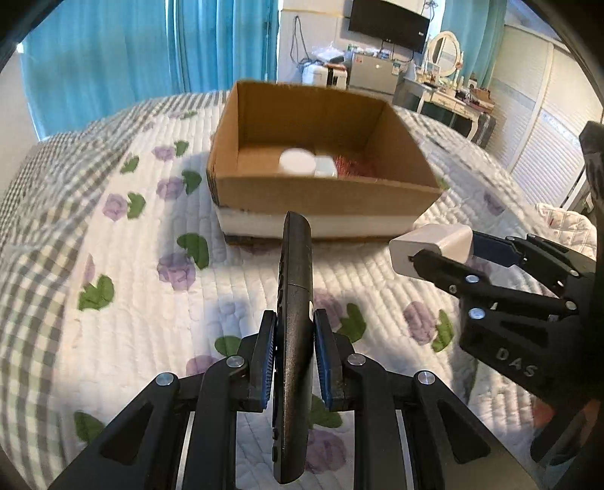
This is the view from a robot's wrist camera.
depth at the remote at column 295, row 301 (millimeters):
110
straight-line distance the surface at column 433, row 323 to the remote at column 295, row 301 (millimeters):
191
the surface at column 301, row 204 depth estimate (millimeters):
194
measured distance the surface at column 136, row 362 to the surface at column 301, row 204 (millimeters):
199
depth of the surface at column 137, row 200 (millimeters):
235
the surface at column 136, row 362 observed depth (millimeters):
149
